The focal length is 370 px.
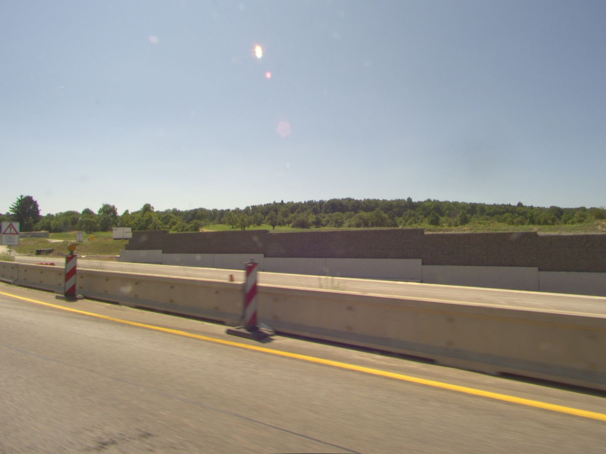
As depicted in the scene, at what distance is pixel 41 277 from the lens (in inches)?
509

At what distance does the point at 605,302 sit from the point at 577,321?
10.5 meters

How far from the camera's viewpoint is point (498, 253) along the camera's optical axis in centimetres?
3337

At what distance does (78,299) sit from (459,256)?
3259 cm

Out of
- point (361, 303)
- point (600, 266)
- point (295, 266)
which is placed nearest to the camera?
point (361, 303)

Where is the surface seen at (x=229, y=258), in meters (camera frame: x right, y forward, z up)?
(-9.96, 50.73, -4.19)

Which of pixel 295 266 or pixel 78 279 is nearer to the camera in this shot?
pixel 78 279

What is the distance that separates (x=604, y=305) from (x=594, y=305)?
3.60 feet

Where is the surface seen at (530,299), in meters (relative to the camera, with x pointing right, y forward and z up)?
(15.02, 24.03, -4.57)

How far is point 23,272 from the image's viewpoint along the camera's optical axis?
13985 mm

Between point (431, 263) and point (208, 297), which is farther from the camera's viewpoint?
point (431, 263)

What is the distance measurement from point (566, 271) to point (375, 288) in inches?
666

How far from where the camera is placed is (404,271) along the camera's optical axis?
123 ft

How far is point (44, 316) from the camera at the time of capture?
7853 millimetres

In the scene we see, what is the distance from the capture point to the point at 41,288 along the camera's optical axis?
12770 mm

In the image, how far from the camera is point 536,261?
31.8 m

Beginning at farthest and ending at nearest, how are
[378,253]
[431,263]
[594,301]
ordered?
[378,253] → [431,263] → [594,301]

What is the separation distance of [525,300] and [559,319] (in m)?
6.89

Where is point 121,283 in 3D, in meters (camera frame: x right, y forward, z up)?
(-4.68, 9.73, -1.42)

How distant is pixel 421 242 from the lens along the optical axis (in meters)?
37.2

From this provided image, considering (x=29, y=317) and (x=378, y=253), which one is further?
(x=378, y=253)

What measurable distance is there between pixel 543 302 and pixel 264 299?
22060 millimetres

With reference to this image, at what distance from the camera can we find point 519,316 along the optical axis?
54.7ft
